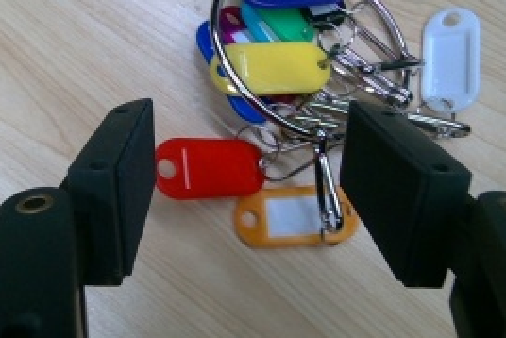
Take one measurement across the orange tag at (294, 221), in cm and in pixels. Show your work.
Real span ≈ 2.2 cm
Edges: (293, 188), (296, 246)
Apparent span = √((296 - 293)² + (246 - 188)²) = 58 px
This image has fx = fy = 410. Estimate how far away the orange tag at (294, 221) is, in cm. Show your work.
Distance = focal length × real span / apparent span = 410 × 2.2 / 58 = 15.6 cm
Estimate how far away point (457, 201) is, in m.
0.073
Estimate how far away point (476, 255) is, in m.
0.067
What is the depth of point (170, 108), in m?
0.166
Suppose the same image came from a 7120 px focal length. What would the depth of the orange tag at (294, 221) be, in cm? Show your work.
Distance = focal length × real span / apparent span = 7120 × 2.2 / 58 = 270.1 cm
